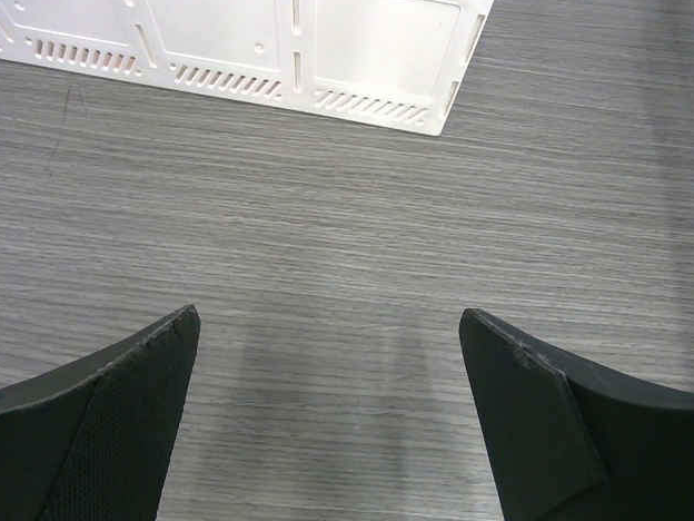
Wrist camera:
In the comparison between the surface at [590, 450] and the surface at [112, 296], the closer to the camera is the surface at [590, 450].
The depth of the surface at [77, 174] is 8.9 inches.
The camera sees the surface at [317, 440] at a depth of 7.1 inches.
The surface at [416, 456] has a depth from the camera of 7.1 inches.
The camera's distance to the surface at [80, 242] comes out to 8.3 inches.
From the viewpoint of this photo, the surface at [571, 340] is 8.1 inches away.
